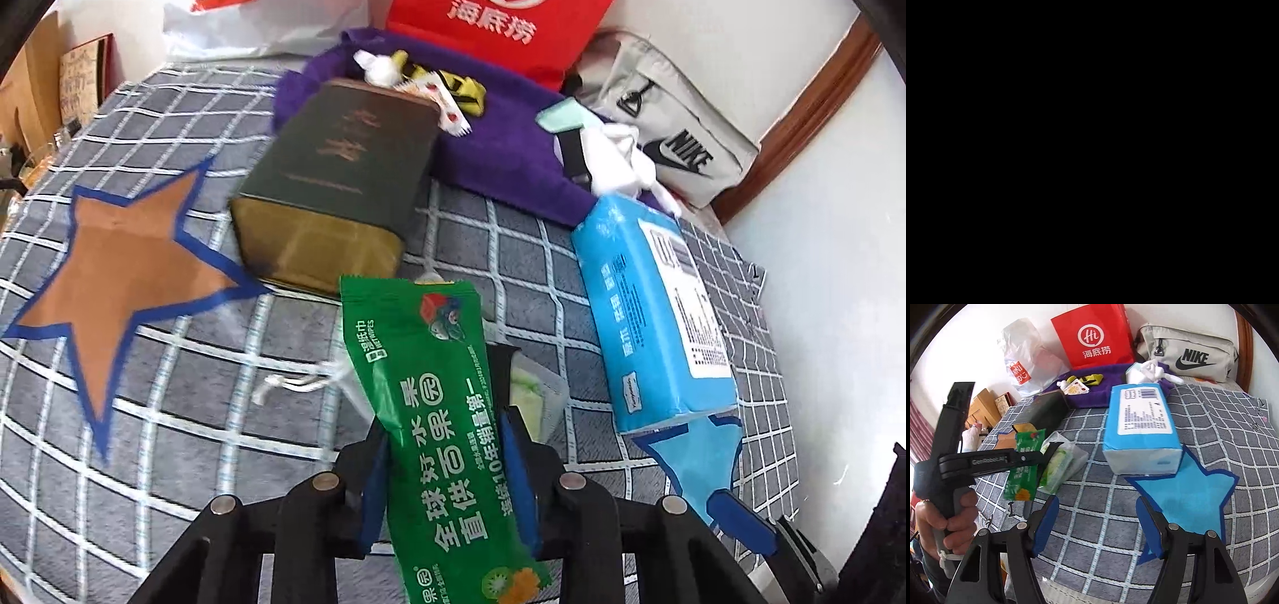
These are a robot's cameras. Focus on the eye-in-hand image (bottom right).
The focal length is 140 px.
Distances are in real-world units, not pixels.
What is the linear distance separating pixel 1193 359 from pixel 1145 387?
0.904ft

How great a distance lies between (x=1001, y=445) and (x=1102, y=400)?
302 mm

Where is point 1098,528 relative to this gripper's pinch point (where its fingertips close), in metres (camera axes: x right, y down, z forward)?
(0.000, 0.044, 0.029)

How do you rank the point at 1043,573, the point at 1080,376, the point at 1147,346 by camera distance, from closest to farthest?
the point at 1043,573 → the point at 1147,346 → the point at 1080,376

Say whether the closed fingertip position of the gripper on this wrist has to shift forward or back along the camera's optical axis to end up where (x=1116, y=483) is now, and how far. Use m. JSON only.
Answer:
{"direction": "forward", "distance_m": 0.056}

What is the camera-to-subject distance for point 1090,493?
0.614 ft

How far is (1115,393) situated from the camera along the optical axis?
21.9 cm

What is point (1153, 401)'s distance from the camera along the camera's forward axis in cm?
18.1

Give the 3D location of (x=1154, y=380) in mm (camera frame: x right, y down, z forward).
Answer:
(129, -182, 263)

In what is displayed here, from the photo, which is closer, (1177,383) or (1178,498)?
(1178,498)

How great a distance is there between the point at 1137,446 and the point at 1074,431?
16.4 centimetres

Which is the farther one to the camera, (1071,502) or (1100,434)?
(1100,434)

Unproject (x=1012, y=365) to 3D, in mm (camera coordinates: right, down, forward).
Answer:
(-308, -351, 363)

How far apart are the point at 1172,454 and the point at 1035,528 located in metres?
0.145

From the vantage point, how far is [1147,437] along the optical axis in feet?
0.482

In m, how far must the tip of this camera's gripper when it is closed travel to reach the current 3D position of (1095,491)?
0.058

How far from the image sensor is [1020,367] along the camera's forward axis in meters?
0.367

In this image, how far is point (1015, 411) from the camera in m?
0.456

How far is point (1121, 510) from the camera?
163mm

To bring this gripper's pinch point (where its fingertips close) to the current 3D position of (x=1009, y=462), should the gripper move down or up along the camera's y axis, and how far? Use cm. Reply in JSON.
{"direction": "up", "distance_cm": 3.6}

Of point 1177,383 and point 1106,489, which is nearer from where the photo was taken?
point 1106,489

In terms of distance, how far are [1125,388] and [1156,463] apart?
0.473 feet

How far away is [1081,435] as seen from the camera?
0.865 ft

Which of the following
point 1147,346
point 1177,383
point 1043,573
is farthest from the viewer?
point 1147,346

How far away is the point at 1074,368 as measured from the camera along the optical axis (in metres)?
0.444

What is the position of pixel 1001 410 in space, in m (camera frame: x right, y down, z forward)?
(-0.684, -0.360, 0.799)

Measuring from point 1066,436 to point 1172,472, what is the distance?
20.3 cm
